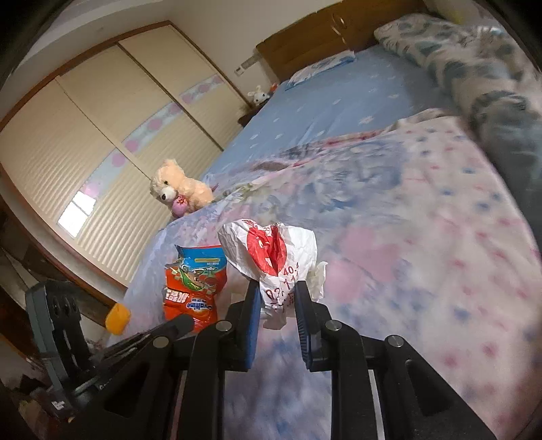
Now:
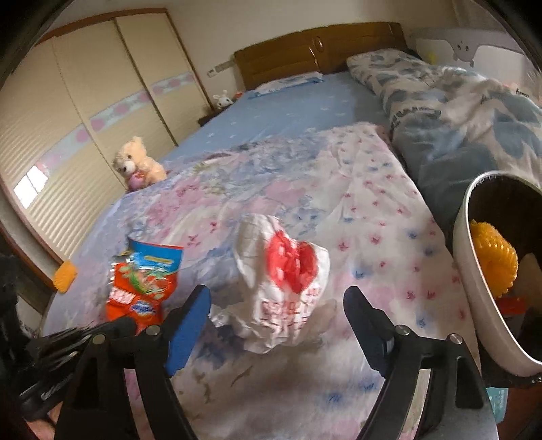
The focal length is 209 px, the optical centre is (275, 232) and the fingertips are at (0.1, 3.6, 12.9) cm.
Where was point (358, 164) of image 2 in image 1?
[462, 196]
